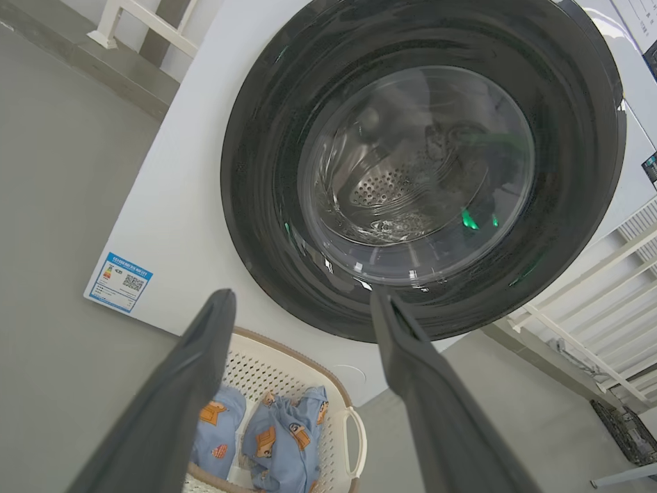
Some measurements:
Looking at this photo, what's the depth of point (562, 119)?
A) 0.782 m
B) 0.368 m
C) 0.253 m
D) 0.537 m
B)
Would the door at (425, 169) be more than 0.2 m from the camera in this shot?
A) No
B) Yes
B)
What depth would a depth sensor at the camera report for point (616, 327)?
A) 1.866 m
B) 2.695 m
A)
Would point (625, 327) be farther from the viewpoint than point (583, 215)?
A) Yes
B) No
A)
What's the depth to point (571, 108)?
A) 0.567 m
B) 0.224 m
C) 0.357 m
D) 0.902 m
C)
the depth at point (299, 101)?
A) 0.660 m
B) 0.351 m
B)
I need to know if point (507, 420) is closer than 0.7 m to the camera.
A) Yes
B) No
B)
